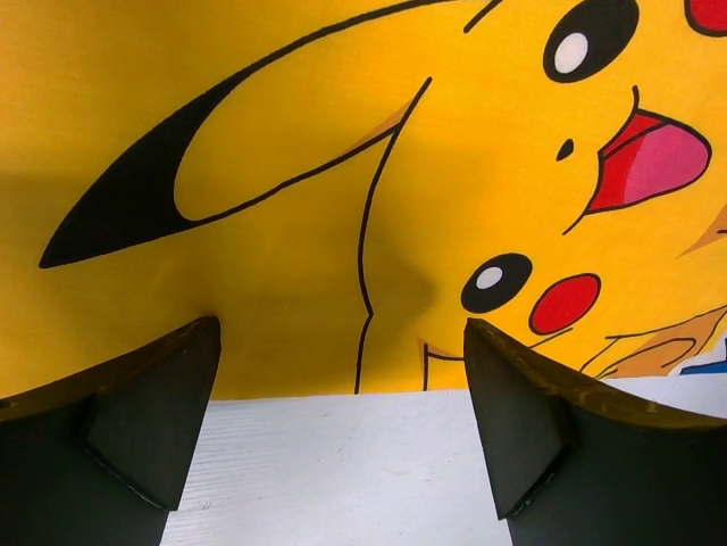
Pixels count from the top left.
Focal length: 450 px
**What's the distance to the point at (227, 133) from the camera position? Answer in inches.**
4.5in.

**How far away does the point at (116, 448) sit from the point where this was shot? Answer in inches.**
3.4in.

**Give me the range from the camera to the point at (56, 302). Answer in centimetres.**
12.9cm.

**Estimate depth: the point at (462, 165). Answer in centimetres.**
13.9cm.

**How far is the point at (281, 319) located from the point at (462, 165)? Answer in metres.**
0.079m.

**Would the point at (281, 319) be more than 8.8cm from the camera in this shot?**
Yes.

